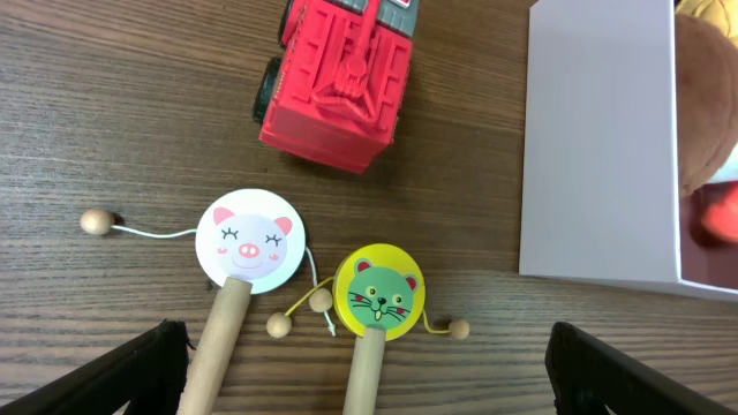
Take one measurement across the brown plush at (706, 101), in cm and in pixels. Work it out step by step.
Actual size: about 8.3 cm
Edge pixels: (706, 22), (706, 180)
Apparent size = 180 - 22 = 158 px
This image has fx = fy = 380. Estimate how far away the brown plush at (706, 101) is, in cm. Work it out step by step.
Distance from the camera = focal length * actual size / apparent size = 380 * 8.3 / 158 = 20.0 cm
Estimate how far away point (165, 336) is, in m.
0.085
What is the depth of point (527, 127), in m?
0.246
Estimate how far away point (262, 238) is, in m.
0.175
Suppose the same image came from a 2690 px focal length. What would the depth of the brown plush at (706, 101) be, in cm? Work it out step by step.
Distance from the camera = focal length * actual size / apparent size = 2690 * 8.3 / 158 = 141.3 cm
